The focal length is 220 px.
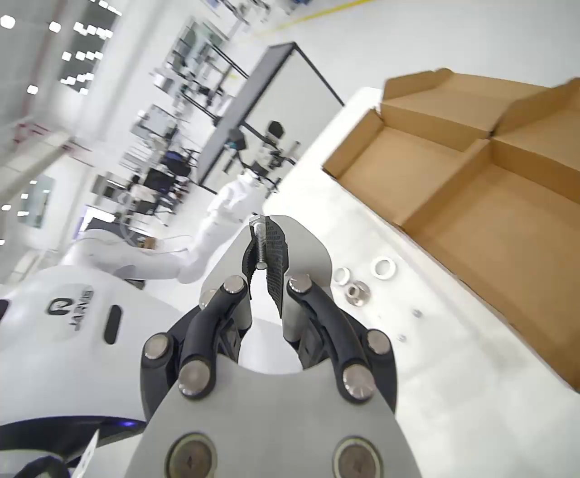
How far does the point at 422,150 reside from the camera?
1.641 ft

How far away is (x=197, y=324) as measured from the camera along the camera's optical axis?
0.235 ft

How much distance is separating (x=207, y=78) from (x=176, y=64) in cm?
131.5

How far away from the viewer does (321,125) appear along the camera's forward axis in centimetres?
103.5

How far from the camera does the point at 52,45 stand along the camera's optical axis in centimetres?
375.5

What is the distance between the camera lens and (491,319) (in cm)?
30.4

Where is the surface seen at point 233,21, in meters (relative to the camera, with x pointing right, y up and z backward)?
(-0.915, 4.443, -4.309)

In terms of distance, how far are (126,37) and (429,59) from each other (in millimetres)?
5574

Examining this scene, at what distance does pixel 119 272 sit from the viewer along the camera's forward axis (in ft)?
1.72

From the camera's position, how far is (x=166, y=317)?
1.417 ft

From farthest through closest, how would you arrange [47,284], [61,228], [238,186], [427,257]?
[61,228] → [238,186] → [427,257] → [47,284]

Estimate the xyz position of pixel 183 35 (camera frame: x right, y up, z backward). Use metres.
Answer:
(-1.943, 4.081, -4.264)

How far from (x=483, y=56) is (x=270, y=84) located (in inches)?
54.43

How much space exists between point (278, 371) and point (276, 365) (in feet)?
0.05

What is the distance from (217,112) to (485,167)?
11.002 feet

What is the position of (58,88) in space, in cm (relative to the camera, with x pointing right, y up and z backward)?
(-457.1, 302.7, -419.5)

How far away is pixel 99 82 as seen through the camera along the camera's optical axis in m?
4.34

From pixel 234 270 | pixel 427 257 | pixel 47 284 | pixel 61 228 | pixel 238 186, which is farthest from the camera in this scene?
pixel 61 228

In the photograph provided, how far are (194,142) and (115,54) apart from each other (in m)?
2.52

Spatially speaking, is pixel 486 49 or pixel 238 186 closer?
pixel 238 186

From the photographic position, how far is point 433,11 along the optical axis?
1.53 metres

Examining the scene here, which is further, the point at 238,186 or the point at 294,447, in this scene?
the point at 238,186

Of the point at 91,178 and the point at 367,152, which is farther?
the point at 91,178
